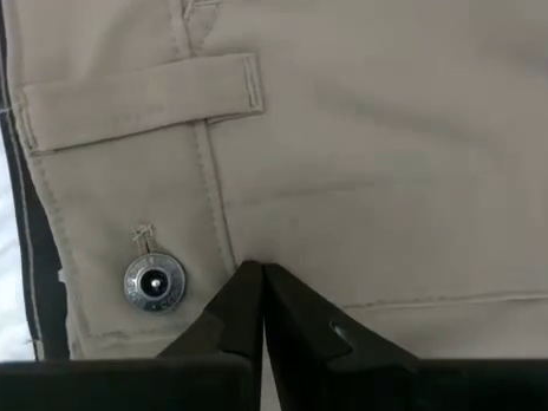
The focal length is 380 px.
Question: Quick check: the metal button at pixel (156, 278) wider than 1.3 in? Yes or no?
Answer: No

